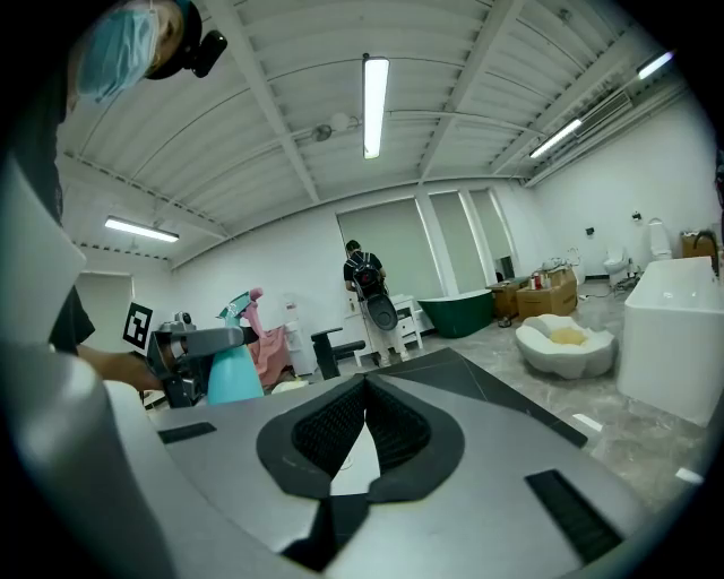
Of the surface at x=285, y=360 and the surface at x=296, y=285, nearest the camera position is the surface at x=285, y=360.
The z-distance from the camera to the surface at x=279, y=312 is 2.8m.
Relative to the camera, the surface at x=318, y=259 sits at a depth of 2.9m.
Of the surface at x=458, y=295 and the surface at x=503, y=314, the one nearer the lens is the surface at x=503, y=314.
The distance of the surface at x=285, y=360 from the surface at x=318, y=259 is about 1.7m.
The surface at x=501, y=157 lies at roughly 2.3m from the camera.
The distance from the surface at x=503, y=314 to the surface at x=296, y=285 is 3.5m.
